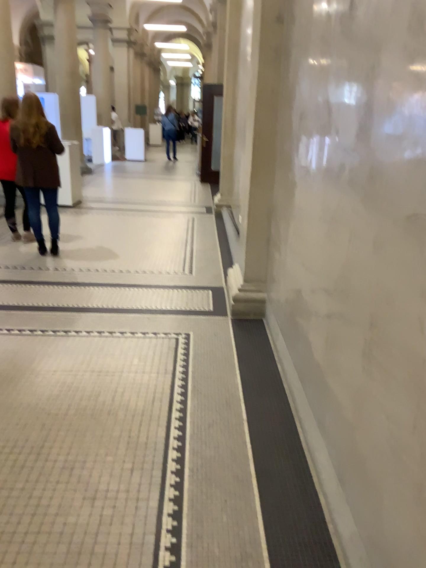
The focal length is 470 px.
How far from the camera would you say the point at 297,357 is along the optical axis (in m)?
2.48

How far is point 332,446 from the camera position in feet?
6.06

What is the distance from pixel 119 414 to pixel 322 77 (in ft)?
6.36

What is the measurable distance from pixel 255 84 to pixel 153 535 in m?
2.85

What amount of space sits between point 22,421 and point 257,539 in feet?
4.37

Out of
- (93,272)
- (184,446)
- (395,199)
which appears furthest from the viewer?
(93,272)

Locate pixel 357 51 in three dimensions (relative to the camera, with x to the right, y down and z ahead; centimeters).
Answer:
(51, -82, 167)

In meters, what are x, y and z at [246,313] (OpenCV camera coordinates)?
(0.26, 0.25, 3.81)

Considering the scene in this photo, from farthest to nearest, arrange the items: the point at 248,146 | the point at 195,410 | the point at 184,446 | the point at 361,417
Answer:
the point at 248,146
the point at 195,410
the point at 184,446
the point at 361,417

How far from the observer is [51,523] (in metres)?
1.85

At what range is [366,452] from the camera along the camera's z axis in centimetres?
150

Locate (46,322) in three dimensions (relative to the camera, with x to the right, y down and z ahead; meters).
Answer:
(-1.27, 0.30, 3.60)

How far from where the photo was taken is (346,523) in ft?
5.53

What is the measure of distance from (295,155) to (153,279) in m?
2.25

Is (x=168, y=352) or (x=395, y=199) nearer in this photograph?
(x=395, y=199)

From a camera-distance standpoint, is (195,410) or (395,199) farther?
(195,410)

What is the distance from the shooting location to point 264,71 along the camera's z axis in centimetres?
324

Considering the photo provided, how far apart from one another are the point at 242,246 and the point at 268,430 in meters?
1.69

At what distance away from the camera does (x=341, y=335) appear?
178 centimetres

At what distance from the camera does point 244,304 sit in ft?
12.6

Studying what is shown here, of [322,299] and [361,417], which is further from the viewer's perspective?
[322,299]

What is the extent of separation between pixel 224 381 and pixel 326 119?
1617mm

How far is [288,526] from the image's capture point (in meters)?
1.88
